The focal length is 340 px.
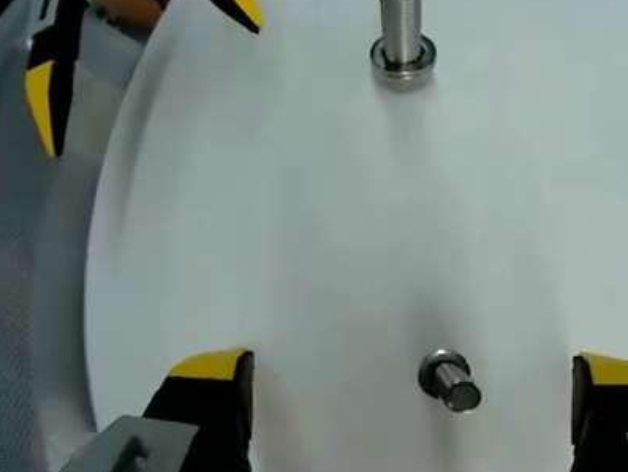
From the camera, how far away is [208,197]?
17.9 cm

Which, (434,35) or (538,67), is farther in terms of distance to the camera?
(434,35)

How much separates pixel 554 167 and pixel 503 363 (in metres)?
0.098

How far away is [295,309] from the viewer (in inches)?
5.78

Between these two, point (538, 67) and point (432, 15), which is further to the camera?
point (432, 15)

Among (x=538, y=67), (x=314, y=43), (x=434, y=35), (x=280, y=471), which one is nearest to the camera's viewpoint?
(x=280, y=471)

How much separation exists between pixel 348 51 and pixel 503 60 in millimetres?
96

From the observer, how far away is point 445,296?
0.426 ft

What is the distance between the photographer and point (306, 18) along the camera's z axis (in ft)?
0.686

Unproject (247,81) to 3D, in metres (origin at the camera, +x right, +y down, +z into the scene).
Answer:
(-0.048, -0.097, 0.200)

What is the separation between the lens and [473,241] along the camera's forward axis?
133 mm

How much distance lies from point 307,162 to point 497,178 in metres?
0.094

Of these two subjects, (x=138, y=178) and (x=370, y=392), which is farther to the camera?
(x=138, y=178)

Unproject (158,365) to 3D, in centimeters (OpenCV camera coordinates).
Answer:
(-8.7, 6.8, 15.9)

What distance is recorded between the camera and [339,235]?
151mm

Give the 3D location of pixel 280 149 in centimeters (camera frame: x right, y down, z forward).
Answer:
(-1.9, -4.5, 17.4)

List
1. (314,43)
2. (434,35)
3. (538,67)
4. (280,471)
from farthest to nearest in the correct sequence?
(314,43)
(434,35)
(538,67)
(280,471)

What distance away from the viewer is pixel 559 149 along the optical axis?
0.132 meters

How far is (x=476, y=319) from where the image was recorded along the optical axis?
0.123m

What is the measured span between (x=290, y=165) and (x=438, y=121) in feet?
0.261

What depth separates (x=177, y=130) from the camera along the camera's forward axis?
0.669 ft

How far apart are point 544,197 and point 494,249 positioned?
0.124 feet

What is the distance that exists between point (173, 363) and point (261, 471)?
0.068 meters
